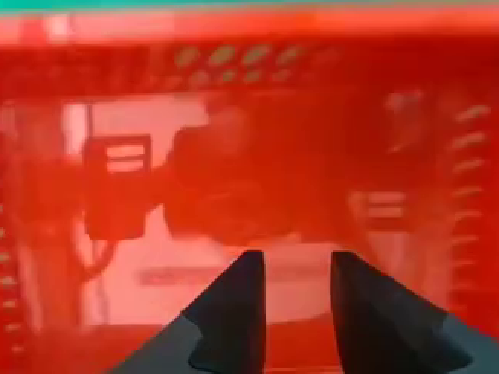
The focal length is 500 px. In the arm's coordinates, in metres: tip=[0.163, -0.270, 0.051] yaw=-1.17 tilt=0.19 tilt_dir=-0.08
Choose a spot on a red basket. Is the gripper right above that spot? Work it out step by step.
Red basket: at (31, 167)
Spot straight below the gripper: (272, 225)
Error right in the picture: about -0.072 m
Error up in the picture: about 0.020 m
Picture right, in the arm's axes = (cos(yaw), sin(yaw)) = (cos(-1.17), sin(-1.17)) = (0.390, -0.921)
Picture up, in the arm's axes = (-sin(yaw), cos(yaw)) = (0.921, 0.390)
Move = error right * picture right + error up * picture up = -0.072 * (0.390, -0.921) + 0.020 * (0.921, 0.390) = (-0.010, 0.074) m
Goal = tip + move = (0.163, -0.270) + (-0.010, 0.074) = (0.153, -0.196) m
Distance to move = sqrt((-0.010)^2 + 0.074^2) = 0.075 m
Lined up (within 0.02 m)? 0.075 >= 0.02, so no
